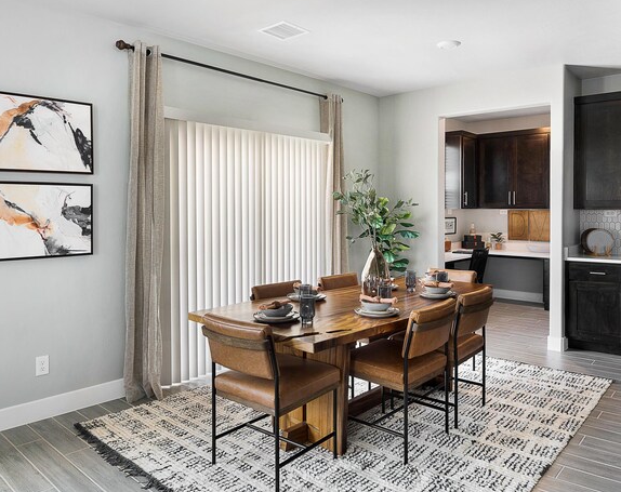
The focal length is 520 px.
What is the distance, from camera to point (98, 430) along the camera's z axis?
329cm

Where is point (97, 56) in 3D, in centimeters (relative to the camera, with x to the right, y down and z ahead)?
(-151, -135, 372)

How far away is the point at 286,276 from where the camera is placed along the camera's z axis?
5.22 metres

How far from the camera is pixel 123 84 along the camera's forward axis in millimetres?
3859

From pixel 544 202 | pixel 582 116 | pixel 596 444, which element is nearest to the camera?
pixel 596 444

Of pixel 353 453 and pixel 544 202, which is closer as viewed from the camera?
pixel 353 453

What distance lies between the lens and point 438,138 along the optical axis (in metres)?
6.03

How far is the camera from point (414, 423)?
3.40m

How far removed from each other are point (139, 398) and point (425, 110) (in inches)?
172

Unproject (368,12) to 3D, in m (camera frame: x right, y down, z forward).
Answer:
(0.40, -1.63, 3.67)

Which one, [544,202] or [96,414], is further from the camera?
[544,202]

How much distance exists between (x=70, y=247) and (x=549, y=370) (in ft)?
13.2

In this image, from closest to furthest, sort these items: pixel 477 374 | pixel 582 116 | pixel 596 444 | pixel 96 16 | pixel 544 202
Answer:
pixel 596 444 < pixel 96 16 < pixel 477 374 < pixel 582 116 < pixel 544 202

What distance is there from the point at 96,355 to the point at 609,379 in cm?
409

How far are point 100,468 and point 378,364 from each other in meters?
1.63

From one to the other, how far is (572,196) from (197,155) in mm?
3855

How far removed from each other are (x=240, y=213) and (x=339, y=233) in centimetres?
140

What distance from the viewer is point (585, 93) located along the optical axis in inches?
221

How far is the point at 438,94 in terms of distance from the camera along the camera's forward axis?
19.6 ft

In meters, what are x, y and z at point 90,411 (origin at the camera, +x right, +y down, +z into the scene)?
(-1.54, 1.16, 3.64)

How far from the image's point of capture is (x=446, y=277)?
12.8 feet

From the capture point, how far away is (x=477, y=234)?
8594 millimetres

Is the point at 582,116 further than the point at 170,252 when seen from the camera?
Yes
